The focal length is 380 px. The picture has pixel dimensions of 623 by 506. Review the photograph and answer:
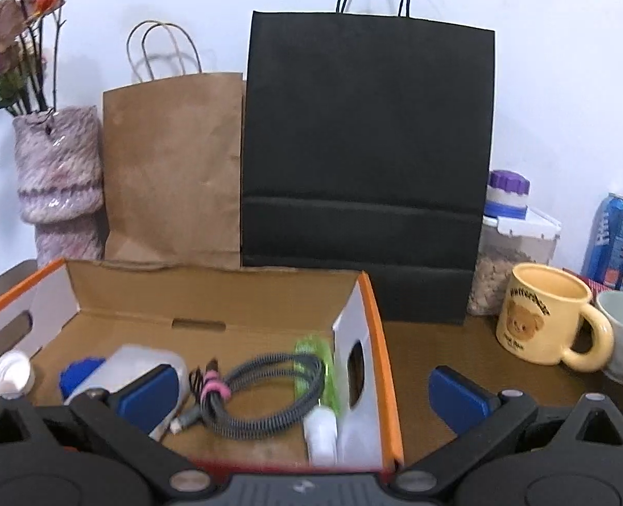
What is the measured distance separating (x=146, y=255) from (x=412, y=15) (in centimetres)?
46.2

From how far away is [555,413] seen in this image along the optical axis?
0.075m

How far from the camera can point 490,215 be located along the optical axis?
0.383 meters

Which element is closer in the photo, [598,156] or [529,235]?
[529,235]

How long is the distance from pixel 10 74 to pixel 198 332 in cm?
39.9

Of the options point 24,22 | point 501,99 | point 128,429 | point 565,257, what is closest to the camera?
point 128,429

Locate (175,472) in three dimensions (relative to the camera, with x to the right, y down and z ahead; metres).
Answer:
(-0.023, 0.037, 0.055)

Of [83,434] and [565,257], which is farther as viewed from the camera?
[565,257]

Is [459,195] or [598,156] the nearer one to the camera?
[459,195]

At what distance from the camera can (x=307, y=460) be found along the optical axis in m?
0.227

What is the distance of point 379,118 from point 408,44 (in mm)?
84

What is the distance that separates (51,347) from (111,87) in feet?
1.214

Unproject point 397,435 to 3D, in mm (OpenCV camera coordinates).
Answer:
(41, 87, 166)

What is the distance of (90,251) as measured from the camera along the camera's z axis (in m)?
0.476

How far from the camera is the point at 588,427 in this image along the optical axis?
6.8 centimetres

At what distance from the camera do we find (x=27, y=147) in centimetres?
37.4

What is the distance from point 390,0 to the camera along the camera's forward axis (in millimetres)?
407

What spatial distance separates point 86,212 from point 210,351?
0.267 metres

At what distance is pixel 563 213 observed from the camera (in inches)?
18.81

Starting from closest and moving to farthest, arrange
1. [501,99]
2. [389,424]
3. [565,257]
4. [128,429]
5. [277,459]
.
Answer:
[128,429]
[389,424]
[277,459]
[501,99]
[565,257]

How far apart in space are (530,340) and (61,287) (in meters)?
0.495

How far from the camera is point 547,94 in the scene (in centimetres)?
42.3

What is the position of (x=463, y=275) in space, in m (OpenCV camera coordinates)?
(0.165, 0.023, 0.394)
